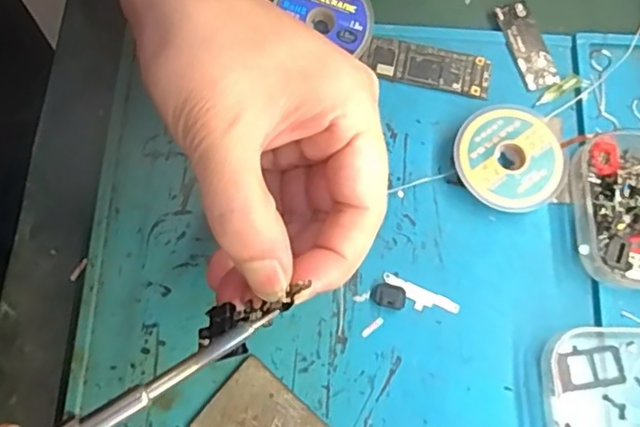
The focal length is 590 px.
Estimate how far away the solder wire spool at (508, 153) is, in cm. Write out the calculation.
Edges: (452, 159), (565, 159)
Real size ≈ 4.7 cm
Apparent size = 565 - 452 = 113 px
Depth = focal length · real size / apparent size = 590 · 4.7 / 113 = 24.5 cm
